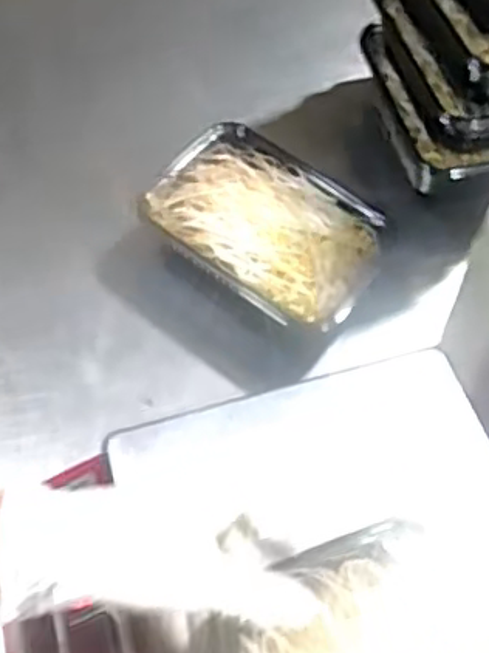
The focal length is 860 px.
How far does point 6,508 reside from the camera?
0.352 meters

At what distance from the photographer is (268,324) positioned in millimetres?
688

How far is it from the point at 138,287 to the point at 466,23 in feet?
1.068

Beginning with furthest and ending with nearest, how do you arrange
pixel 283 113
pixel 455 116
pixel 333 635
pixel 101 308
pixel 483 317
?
pixel 283 113 > pixel 101 308 > pixel 455 116 > pixel 483 317 > pixel 333 635

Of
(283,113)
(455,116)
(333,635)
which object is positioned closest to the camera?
(333,635)

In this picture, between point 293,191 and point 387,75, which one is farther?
point 387,75

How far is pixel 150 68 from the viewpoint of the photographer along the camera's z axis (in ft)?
2.703

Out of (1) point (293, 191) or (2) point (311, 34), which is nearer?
(1) point (293, 191)

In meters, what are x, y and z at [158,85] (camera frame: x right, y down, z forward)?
(-0.083, -0.232, 0.817)

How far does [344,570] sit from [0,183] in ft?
1.670

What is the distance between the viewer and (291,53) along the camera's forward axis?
81.4 centimetres

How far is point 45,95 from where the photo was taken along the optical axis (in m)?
0.820

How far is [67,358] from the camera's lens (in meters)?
0.676

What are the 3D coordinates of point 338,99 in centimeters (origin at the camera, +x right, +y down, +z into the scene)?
(8.8, -21.5, 80.2)

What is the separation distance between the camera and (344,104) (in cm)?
80.0

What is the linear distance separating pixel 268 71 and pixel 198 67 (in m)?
0.067

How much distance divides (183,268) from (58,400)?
14.5 cm

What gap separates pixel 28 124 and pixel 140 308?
0.235 metres

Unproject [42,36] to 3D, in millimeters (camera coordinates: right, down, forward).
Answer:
(-199, -286, 836)

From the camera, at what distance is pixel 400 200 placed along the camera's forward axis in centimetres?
76.7

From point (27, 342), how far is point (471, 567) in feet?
1.222

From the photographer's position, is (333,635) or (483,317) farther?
(483,317)

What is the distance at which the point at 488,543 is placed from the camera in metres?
0.495
